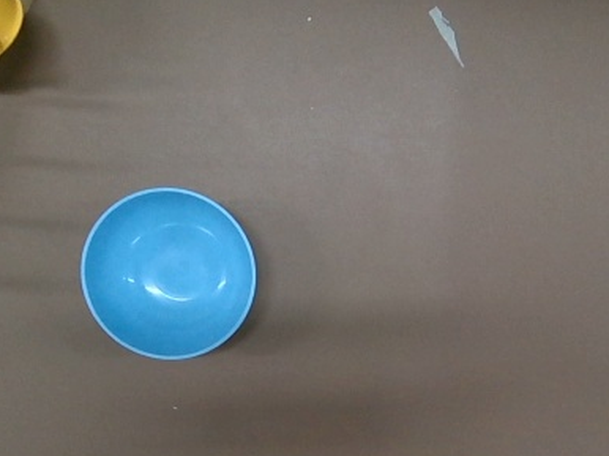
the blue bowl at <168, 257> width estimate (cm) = 13.5
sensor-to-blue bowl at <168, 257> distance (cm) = 51.4
